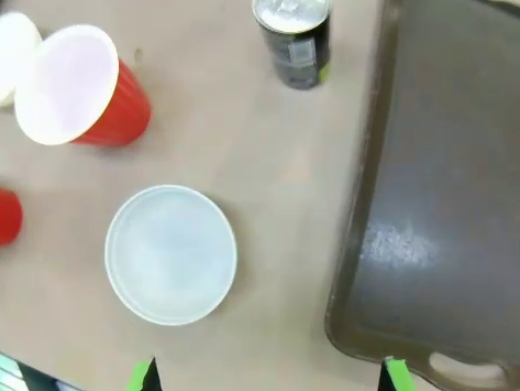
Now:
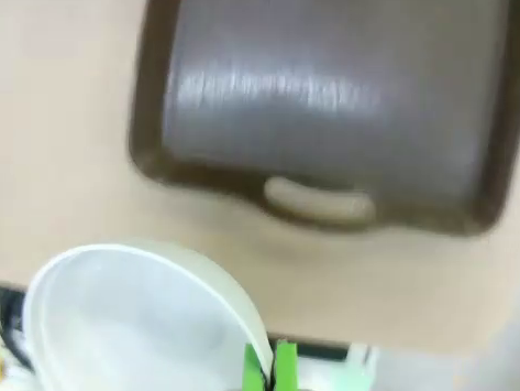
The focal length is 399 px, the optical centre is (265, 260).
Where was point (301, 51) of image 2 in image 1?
[466, 250]
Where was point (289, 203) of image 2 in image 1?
[444, 373]
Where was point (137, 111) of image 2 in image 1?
[338, 292]
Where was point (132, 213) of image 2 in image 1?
[308, 373]
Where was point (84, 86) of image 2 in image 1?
[278, 255]
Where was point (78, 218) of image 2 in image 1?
[253, 371]
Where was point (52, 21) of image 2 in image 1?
[247, 184]
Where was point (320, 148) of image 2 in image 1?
[471, 329]
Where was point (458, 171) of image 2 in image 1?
out of view
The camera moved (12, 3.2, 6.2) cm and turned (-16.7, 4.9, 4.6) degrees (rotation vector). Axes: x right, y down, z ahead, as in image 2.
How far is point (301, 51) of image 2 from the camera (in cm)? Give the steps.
In image 1: (466, 250)
Lens distortion: too large to triangulate
Estimated depth ≈ 26.0 cm
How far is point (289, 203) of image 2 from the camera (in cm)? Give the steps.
In image 1: (444, 373)
Lens distortion: too large to triangulate
Estimated depth ≈ 29.6 cm
